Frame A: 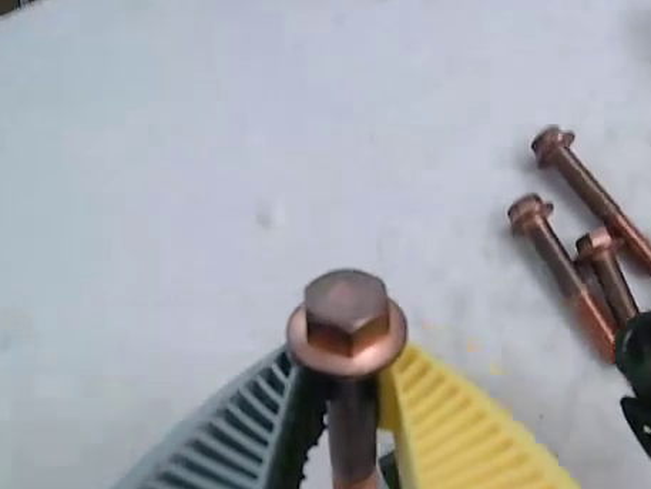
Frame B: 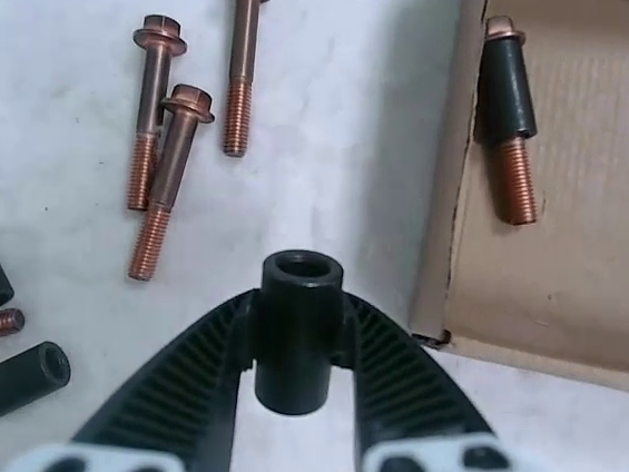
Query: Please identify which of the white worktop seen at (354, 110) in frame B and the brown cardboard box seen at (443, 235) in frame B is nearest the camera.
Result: the brown cardboard box
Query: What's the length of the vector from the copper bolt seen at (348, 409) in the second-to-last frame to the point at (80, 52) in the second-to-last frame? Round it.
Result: 41cm
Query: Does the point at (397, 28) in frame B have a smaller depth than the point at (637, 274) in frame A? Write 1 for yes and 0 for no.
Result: 1
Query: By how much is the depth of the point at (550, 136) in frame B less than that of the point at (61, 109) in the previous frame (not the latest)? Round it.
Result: 24cm
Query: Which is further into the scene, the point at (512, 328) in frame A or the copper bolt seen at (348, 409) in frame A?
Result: the point at (512, 328) in frame A
